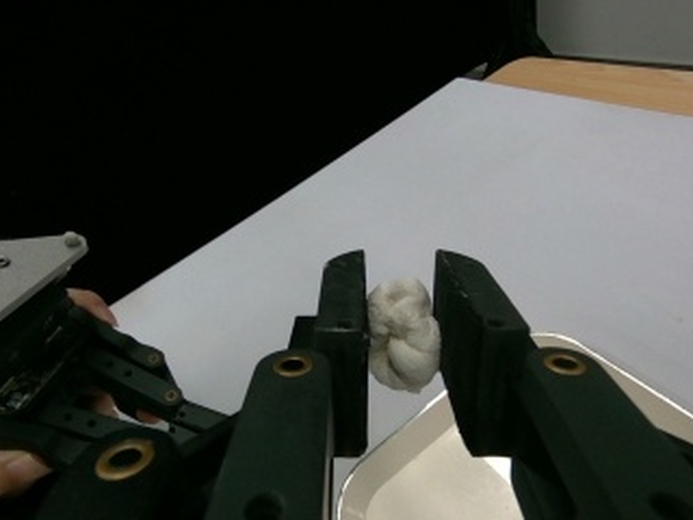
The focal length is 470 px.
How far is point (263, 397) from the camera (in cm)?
6.6
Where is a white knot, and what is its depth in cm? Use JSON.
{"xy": [401, 332], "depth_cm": 9.6}
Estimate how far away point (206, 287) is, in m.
0.45
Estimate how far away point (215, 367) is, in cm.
35.7
